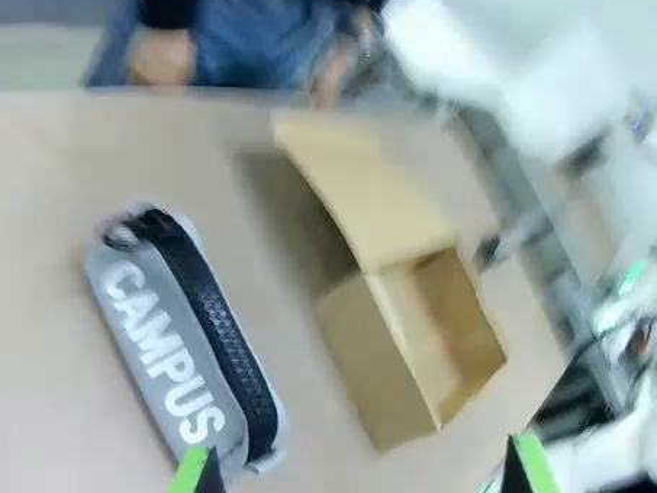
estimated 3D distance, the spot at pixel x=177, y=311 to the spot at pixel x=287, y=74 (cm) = 59
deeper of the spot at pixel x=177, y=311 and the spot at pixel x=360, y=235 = spot at pixel x=360, y=235
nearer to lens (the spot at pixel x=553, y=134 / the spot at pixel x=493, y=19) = spot at pixel x=553, y=134
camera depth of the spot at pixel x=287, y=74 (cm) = 86
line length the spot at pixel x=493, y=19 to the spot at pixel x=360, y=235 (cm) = 268
